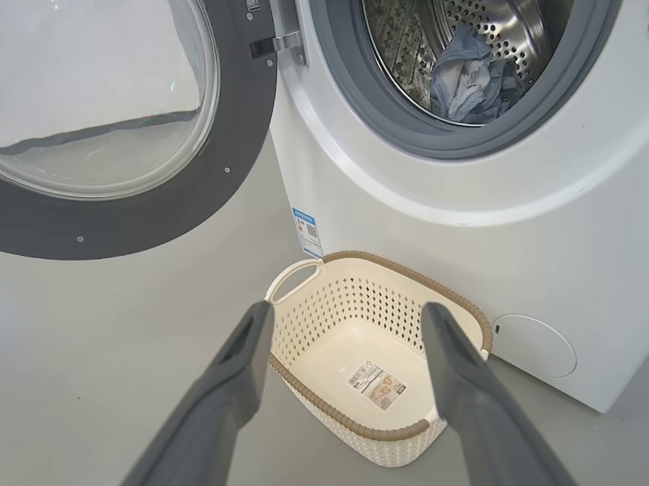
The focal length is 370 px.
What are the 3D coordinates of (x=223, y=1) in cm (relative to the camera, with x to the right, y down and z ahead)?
(-11.0, -26.2, 40.7)

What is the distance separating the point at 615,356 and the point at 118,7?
0.593 m

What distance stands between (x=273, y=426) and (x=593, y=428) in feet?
1.297

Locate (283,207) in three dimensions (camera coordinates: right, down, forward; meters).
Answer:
(-0.104, -0.089, 0.943)

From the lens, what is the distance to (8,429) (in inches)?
22.00

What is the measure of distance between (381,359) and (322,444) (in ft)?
0.476

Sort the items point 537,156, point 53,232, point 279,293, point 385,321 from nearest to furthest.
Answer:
point 537,156 < point 53,232 < point 385,321 < point 279,293

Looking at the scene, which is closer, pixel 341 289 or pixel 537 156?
pixel 537 156

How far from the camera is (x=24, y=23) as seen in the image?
1.076 ft

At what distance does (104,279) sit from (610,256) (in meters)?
0.897

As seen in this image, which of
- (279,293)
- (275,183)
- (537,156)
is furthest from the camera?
(275,183)

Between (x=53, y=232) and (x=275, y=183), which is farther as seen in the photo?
(x=275, y=183)

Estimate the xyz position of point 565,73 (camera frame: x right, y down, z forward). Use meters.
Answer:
(0.186, -0.132, 0.283)

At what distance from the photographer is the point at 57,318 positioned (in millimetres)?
754

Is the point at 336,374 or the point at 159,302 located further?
the point at 159,302

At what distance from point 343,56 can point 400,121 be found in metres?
0.103

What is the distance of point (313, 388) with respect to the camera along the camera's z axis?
523 mm

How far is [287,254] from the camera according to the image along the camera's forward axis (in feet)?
2.594

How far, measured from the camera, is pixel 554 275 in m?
0.368

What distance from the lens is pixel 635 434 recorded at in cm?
41.0

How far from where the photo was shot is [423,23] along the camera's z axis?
21.25 inches

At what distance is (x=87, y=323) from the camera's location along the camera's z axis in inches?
28.64

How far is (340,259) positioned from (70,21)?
0.407 m
